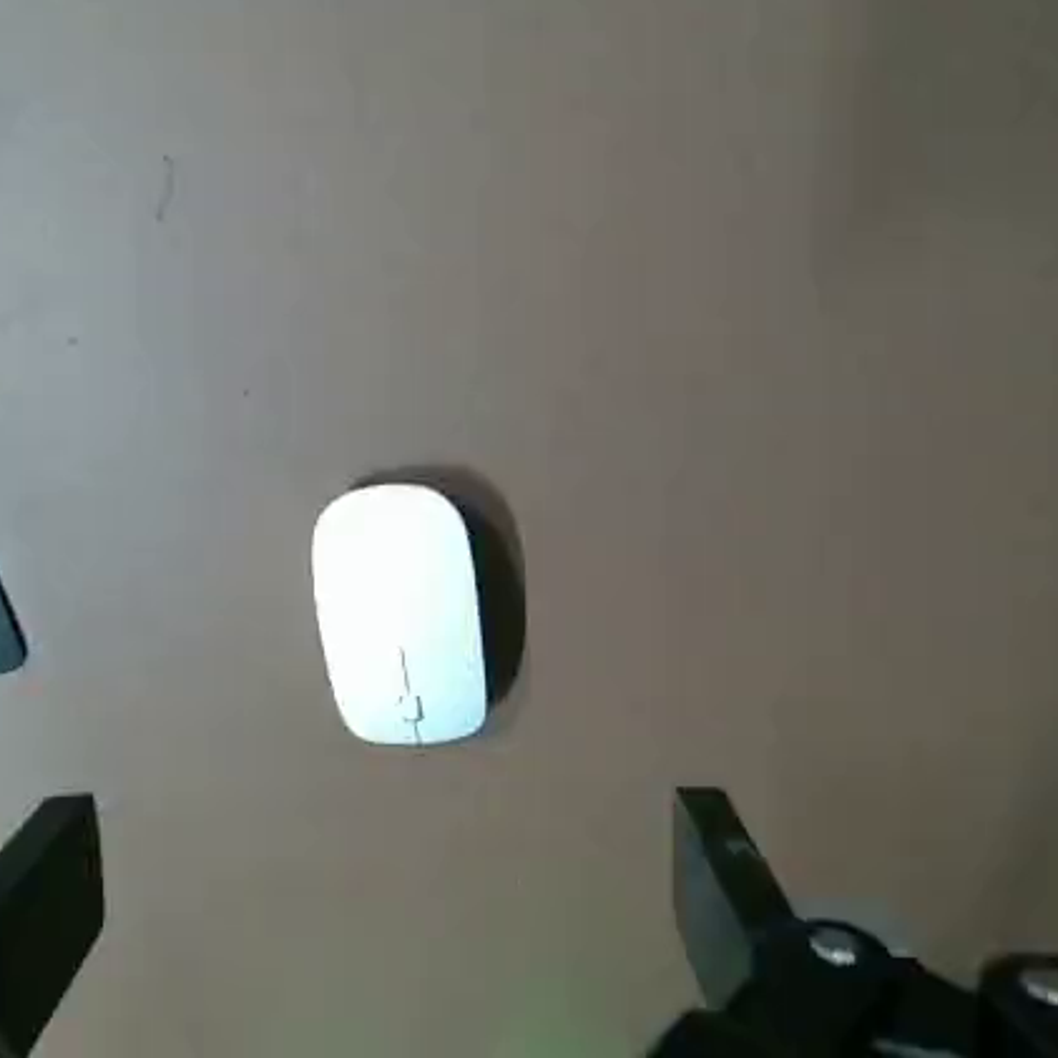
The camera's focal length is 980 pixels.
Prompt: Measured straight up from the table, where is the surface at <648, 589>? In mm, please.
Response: 0

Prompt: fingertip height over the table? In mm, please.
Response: 193

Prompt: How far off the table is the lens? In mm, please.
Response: 312

